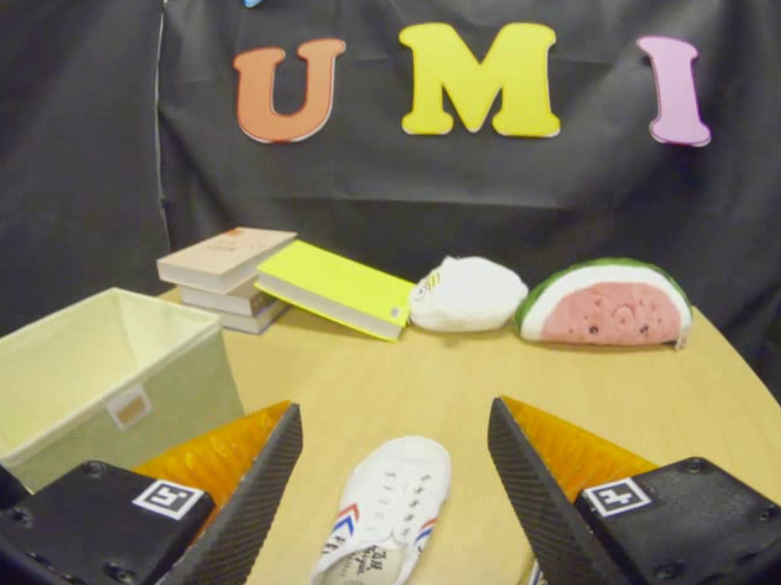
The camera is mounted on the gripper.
the white pouch physical width (millimeters): 194
the white pouch depth estimate (millimeters): 591
closest between the yellow book and the wooden table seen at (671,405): wooden table
which farther the open beige storage box or the watermelon-slice plush: watermelon-slice plush
